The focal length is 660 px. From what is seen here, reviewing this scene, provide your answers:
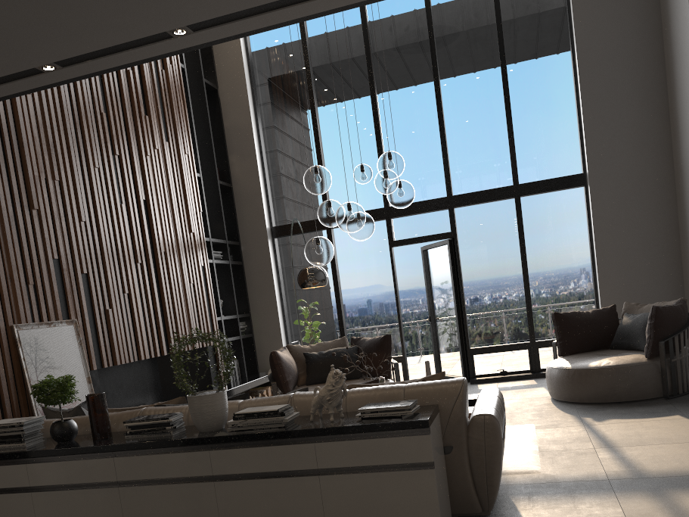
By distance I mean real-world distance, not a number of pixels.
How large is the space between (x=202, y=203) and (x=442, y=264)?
338cm

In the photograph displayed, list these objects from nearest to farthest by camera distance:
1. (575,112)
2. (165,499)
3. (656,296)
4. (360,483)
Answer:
(360,483) → (165,499) → (656,296) → (575,112)

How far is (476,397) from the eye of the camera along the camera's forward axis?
554cm

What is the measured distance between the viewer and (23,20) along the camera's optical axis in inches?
117

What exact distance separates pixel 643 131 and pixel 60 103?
21.3ft

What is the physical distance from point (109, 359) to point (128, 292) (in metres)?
0.78

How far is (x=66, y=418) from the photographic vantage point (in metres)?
4.09

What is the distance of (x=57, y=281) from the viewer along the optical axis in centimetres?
542

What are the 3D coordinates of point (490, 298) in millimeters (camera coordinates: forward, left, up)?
(8990, -1968, -546)

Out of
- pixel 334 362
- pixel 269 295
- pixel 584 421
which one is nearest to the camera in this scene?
pixel 584 421

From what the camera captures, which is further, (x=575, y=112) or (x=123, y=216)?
(x=575, y=112)

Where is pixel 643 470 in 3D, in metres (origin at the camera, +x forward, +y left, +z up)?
(4.05, -1.89, -1.33)

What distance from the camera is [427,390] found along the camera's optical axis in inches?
136

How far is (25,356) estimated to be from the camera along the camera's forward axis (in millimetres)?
4813

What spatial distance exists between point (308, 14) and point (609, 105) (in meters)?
6.19

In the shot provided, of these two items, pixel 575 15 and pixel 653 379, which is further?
pixel 575 15

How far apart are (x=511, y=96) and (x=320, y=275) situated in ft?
13.2

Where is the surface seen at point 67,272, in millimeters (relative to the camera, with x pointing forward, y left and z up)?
(5558, 2318, -122)

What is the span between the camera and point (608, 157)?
27.7ft

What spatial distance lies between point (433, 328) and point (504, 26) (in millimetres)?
4062

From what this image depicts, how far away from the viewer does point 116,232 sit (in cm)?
634

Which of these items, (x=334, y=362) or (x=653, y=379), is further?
(x=334, y=362)

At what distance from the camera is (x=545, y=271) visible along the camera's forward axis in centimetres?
882
